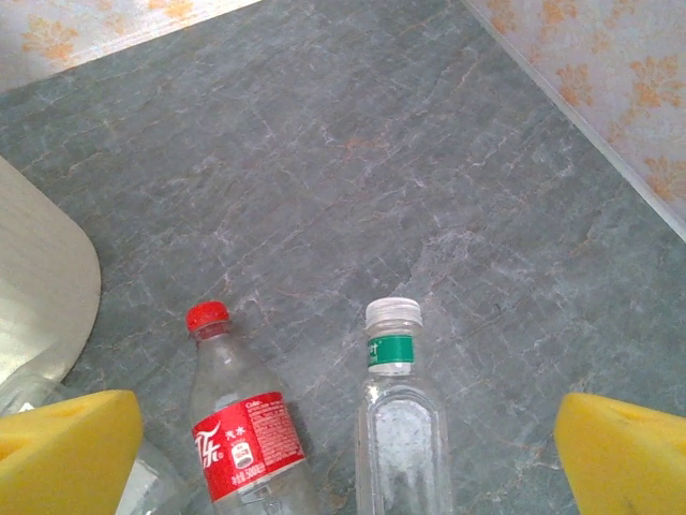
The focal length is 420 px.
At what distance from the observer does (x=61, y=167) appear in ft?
1.401

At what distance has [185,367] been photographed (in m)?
0.331

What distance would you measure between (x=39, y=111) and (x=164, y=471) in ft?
1.365

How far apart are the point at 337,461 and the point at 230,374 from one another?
9.8cm

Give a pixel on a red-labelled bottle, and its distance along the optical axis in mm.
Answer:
(244, 430), 251 mm

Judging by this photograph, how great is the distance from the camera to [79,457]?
7.4cm

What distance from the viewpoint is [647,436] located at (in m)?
0.070

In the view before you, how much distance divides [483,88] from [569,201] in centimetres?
15.1

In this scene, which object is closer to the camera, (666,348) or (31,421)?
(31,421)

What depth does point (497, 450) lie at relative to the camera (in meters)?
0.292

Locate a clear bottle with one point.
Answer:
[399,430]

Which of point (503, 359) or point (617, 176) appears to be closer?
point (503, 359)

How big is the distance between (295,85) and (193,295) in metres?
0.251

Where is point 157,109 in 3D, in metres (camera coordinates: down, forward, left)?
(-0.157, 0.453, 0.207)

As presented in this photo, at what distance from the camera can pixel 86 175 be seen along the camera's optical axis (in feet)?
1.381

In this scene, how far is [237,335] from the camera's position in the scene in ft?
1.115

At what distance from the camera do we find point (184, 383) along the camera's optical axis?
1.069 feet

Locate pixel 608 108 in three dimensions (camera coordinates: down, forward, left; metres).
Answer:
(-0.153, 0.437, -0.275)

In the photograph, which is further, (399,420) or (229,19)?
(229,19)
